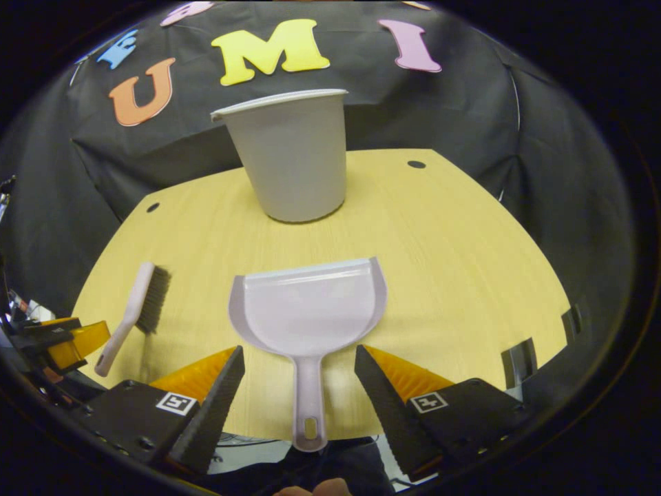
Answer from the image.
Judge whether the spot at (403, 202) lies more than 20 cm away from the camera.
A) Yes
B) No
A)
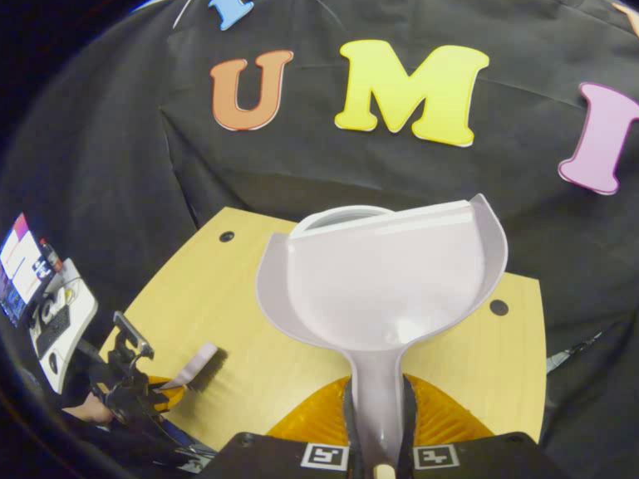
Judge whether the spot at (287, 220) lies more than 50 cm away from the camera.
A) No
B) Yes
B)
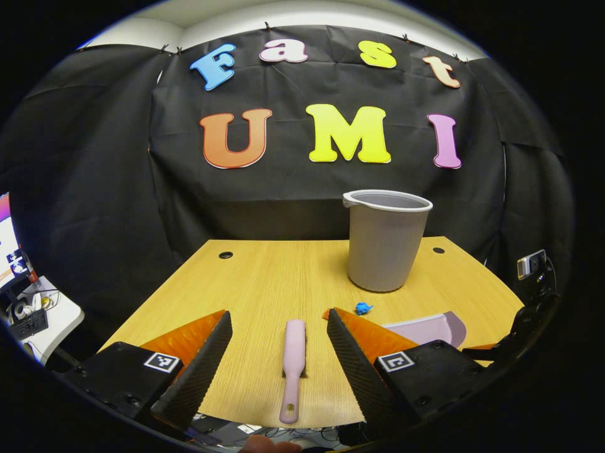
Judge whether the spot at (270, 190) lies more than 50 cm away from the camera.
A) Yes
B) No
A)
